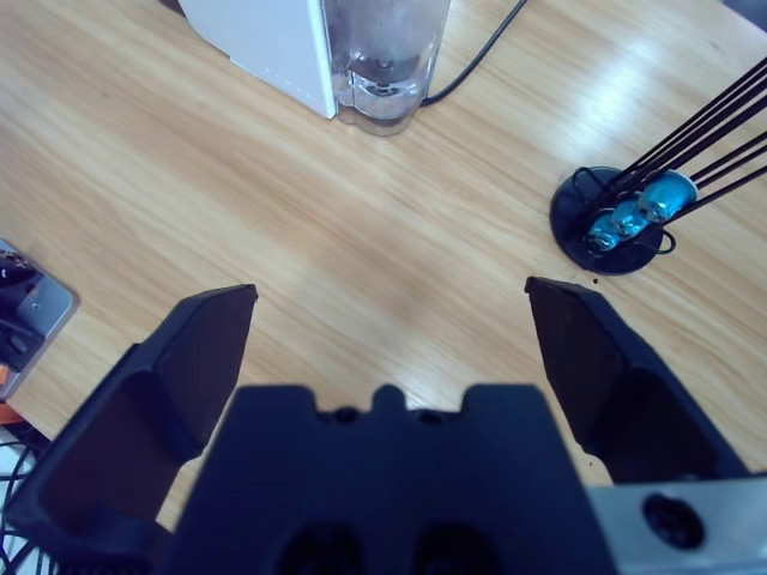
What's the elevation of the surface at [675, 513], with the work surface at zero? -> 0.27 m.
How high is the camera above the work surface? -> 0.32 m.
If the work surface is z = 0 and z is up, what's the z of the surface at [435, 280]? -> 0.00 m.
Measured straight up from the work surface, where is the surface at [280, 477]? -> 0.27 m.
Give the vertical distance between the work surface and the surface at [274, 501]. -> 0.28 m.
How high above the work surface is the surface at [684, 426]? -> 0.26 m.
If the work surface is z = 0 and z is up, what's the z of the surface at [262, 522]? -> 0.28 m.
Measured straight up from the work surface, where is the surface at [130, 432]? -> 0.25 m.
